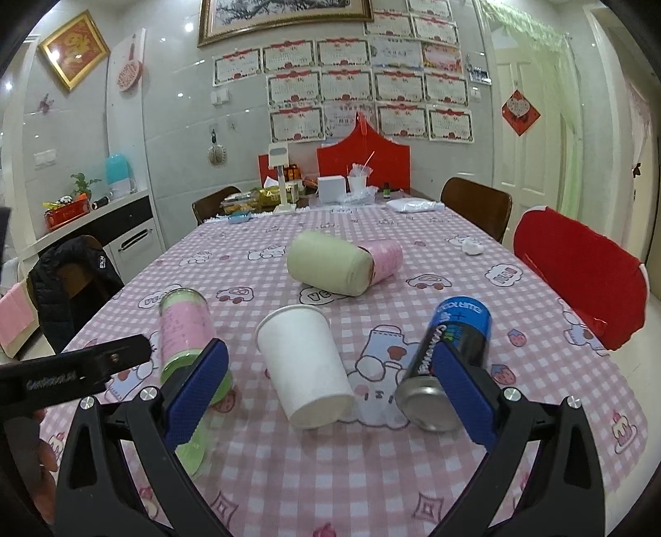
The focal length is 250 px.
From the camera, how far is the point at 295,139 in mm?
1179

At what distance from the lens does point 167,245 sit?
1434mm

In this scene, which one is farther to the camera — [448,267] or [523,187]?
[523,187]

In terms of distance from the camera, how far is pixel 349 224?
64.8cm

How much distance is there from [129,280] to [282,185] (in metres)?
1.047

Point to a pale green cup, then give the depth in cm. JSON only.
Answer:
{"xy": [331, 269], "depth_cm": 33.0}

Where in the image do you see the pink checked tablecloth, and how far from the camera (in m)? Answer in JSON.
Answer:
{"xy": [289, 475], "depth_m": 0.143}

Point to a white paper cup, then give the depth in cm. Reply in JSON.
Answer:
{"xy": [304, 366], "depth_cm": 17.7}

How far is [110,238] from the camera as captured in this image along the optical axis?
0.960 metres

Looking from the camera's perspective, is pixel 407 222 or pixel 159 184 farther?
pixel 159 184

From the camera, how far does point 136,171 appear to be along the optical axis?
1187 millimetres

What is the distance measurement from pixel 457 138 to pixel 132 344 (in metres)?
1.516

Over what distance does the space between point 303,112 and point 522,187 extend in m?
1.912

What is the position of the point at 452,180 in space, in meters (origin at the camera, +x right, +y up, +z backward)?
(0.527, 0.379, -0.954)

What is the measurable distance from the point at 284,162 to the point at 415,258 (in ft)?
1.751

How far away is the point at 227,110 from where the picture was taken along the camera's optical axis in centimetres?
109.0

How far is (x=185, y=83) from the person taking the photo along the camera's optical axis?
98.9cm

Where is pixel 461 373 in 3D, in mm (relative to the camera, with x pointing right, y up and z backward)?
(53, -41, -86)

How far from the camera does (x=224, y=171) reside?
1.244m
